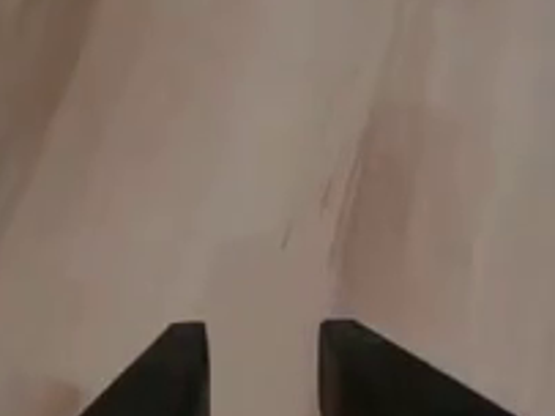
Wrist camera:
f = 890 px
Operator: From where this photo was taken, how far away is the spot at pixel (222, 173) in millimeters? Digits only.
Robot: 317
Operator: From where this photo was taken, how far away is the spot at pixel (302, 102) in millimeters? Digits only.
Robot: 335
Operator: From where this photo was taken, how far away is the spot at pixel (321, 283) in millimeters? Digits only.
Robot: 310
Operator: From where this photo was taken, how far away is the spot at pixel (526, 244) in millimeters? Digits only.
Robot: 333
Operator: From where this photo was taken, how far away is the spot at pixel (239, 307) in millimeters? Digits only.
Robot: 300
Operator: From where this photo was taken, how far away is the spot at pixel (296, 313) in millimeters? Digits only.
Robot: 304
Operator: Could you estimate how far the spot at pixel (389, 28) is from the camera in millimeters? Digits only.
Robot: 356
